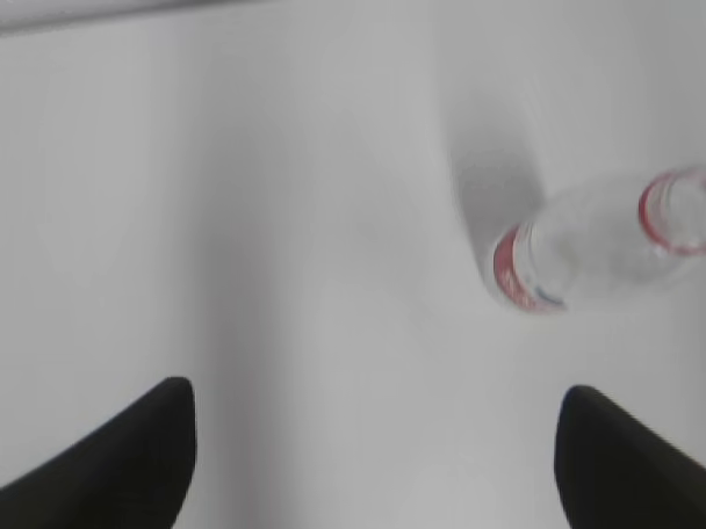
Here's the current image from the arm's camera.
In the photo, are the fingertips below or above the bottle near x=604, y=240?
below
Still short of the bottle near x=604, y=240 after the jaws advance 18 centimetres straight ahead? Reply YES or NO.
NO
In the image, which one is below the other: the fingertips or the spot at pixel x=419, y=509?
the spot at pixel x=419, y=509
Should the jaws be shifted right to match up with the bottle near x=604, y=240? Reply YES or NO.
YES
